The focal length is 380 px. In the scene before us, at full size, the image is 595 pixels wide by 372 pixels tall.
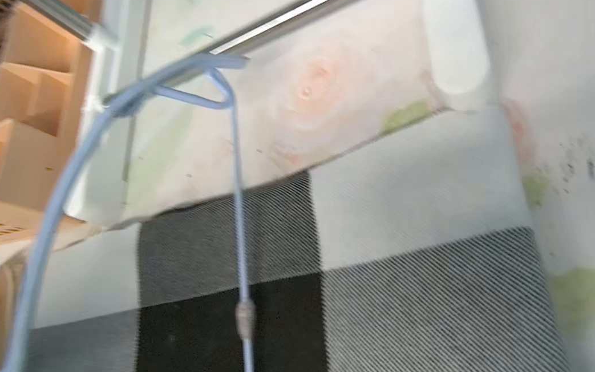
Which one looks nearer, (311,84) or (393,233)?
(393,233)

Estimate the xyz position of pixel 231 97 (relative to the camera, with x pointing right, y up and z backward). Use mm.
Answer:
(-61, 78, -368)

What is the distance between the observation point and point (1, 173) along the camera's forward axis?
378 mm

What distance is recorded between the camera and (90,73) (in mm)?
465

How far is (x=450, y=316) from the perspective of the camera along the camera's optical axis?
0.678 feet

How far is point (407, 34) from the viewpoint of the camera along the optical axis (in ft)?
0.965

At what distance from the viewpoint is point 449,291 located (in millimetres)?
211

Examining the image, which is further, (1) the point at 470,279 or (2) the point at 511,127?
(2) the point at 511,127

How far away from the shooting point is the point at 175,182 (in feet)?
1.259

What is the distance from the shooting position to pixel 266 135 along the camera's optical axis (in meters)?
0.339

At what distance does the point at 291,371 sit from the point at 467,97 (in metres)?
0.188

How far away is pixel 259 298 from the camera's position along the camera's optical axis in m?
0.267

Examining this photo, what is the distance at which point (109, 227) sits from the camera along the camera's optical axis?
1.376ft

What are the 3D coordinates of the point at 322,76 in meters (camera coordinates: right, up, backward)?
(0.022, 0.086, -0.326)

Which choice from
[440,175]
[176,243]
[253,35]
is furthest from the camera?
[253,35]

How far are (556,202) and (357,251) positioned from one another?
0.115 m

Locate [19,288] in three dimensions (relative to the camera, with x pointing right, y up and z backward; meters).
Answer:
(-0.331, -0.114, -0.466)

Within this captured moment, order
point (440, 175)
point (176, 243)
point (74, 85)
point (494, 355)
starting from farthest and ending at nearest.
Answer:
point (74, 85) > point (176, 243) > point (440, 175) > point (494, 355)

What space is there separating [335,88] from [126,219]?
25.5 cm

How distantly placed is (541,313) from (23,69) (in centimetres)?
54.0

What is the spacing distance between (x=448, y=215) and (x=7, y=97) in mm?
485

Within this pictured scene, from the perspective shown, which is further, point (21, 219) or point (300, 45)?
point (21, 219)
